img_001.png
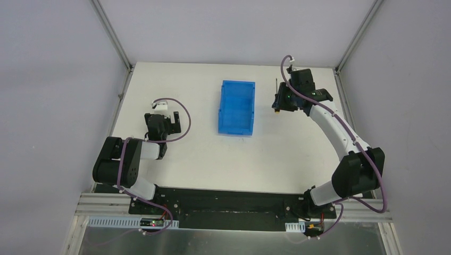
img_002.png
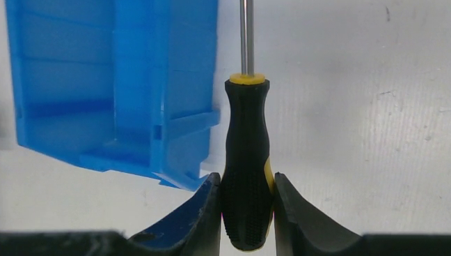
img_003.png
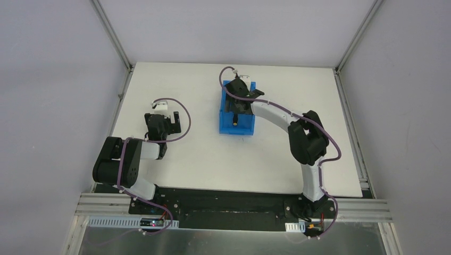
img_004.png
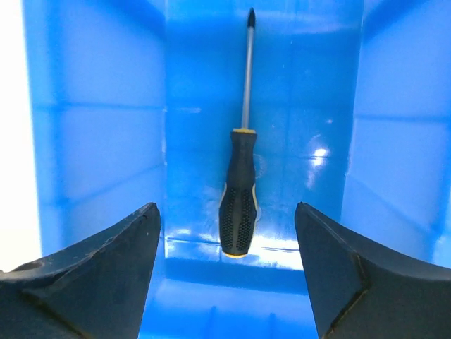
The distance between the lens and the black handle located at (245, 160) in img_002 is 12.5 centimeters.
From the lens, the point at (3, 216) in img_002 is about 48.9 centimeters away.
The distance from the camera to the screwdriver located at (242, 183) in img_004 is 19.9 centimeters.
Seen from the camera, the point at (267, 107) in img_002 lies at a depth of 30.8 centimeters.
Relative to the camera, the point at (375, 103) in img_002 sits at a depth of 26.8 centimeters.
